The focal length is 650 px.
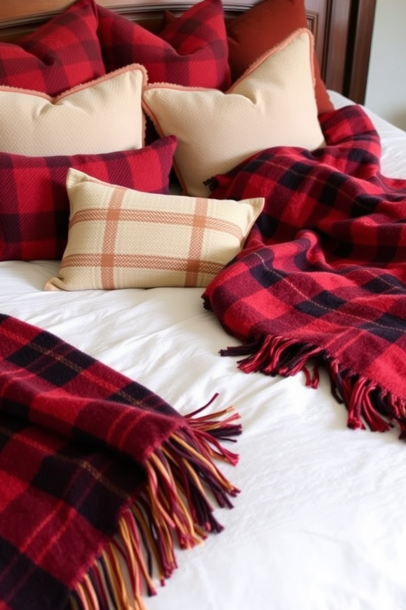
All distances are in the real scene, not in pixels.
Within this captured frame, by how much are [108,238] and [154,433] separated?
59 centimetres

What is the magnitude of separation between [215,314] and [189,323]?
5 centimetres

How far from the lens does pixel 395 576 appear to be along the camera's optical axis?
0.73 m

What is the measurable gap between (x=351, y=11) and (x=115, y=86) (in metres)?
1.15

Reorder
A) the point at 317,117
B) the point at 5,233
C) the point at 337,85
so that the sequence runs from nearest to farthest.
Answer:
1. the point at 5,233
2. the point at 317,117
3. the point at 337,85

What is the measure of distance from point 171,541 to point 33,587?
156 millimetres

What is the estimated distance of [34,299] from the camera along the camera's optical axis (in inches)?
49.9

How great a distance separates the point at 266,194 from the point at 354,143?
15.0 inches

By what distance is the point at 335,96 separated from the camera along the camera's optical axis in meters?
2.16

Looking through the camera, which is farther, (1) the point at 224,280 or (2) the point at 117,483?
(1) the point at 224,280

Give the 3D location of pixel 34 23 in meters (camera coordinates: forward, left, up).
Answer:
(1.72, 0.45, 0.75)

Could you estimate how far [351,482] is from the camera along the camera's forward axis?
830 mm

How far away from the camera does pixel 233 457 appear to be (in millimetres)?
864

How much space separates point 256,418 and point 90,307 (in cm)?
45

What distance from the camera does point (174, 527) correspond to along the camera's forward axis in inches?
29.7

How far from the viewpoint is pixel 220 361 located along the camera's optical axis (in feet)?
3.47

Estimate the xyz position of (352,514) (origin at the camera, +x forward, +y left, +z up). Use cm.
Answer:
(79, -18, -25)

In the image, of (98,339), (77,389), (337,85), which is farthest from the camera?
(337,85)

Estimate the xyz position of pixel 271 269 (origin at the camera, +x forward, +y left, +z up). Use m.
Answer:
(1.21, -0.13, 0.07)

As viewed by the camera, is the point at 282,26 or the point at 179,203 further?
the point at 282,26

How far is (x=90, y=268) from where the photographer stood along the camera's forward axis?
4.25ft

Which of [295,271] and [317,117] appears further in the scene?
[317,117]

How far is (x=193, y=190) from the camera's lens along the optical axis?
1647mm
